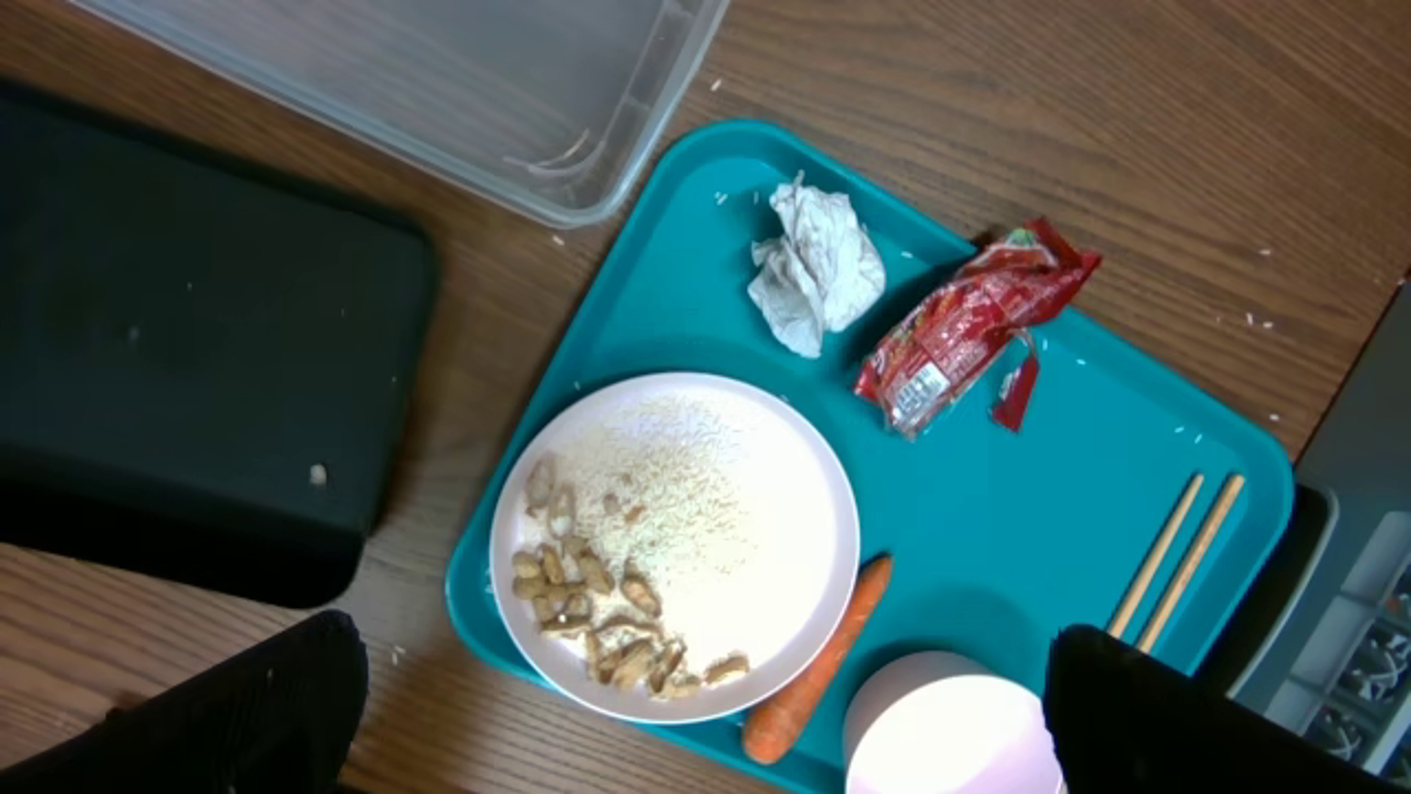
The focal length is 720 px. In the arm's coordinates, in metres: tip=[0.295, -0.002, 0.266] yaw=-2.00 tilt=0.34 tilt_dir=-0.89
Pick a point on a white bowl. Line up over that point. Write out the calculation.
White bowl: at (801, 473)
Spot straight below the gripper: (624, 386)
Offset right in the image ~ 0.090 m
Offset up in the image ~ -0.046 m
Image right, in the arm's axes = (cos(yaw), sin(yaw)) = (cos(-2.00), sin(-2.00)) = (-0.416, -0.909)
Image up, in the arm's axes = (-sin(yaw), cos(yaw)) = (0.909, -0.416)
Move = offset right * image right + offset up * image up = 0.090 * (-0.416, -0.909) + (-0.046) * (0.909, -0.416) = (-0.079, -0.063) m
New position = tip + move = (0.295, -0.002) + (-0.079, -0.063) = (0.216, -0.065) m
Distance to move = sqrt((-0.079)**2 + (-0.063)**2) = 0.101 m
Already lined up (within 0.02 m)? 0.101 >= 0.02, so no
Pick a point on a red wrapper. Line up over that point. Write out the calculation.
Red wrapper: at (1010, 290)
Spot straight below the gripper: (624, 386)
Offset right in the image ~ 0.190 m
Offset up in the image ~ 0.048 m
Image right, in the arm's axes = (cos(yaw), sin(yaw)) = (cos(-2.00), sin(-2.00)) = (-0.416, -0.909)
Image up, in the arm's axes = (-sin(yaw), cos(yaw)) = (0.909, -0.416)
Move = offset right * image right + offset up * image up = 0.190 * (-0.416, -0.909) + 0.048 * (0.909, -0.416) = (-0.035, -0.193) m
New position = tip + move = (0.295, -0.002) + (-0.035, -0.193) = (0.260, -0.195) m
Distance to move = sqrt((-0.035)**2 + (-0.193)**2) = 0.196 m
Already lined up (within 0.02 m)? 0.196 >= 0.02, so no
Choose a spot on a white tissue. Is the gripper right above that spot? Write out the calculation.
White tissue: at (821, 283)
Spot straight below the gripper: (624, 386)
Offset right in the image ~ 0.089 m
Offset up in the image ~ 0.051 m
Image right, in the arm's axes = (cos(yaw), sin(yaw)) = (cos(-2.00), sin(-2.00)) = (-0.416, -0.909)
Image up, in the arm's axes = (-sin(yaw), cos(yaw)) = (0.909, -0.416)
Move = offset right * image right + offset up * image up = 0.089 * (-0.416, -0.909) + 0.051 * (0.909, -0.416) = (0.009, -0.102) m
New position = tip + move = (0.295, -0.002) + (0.009, -0.102) = (0.304, -0.104) m
Distance to move = sqrt(0.009**2 + (-0.102)**2) = 0.102 m
Lined up (within 0.02 m)? 0.102 >= 0.02, so no
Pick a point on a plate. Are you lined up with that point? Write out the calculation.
Plate: at (757, 442)
Spot straight below the gripper: (624, 386)
Offset right in the image ~ 0.067 m
Offset up in the image ~ -0.030 m
Image right, in the arm's axes = (cos(yaw), sin(yaw)) = (cos(-2.00), sin(-2.00)) = (-0.416, -0.909)
Image up, in the arm's axes = (-sin(yaw), cos(yaw)) = (0.909, -0.416)
Move = offset right * image right + offset up * image up = 0.067 * (-0.416, -0.909) + (-0.030) * (0.909, -0.416) = (-0.055, -0.048) m
New position = tip + move = (0.295, -0.002) + (-0.055, -0.048) = (0.240, -0.050) m
Distance to move = sqrt((-0.055)**2 + (-0.048)**2) = 0.073 m
Lined up (within 0.02 m)? 0.073 >= 0.02, so no
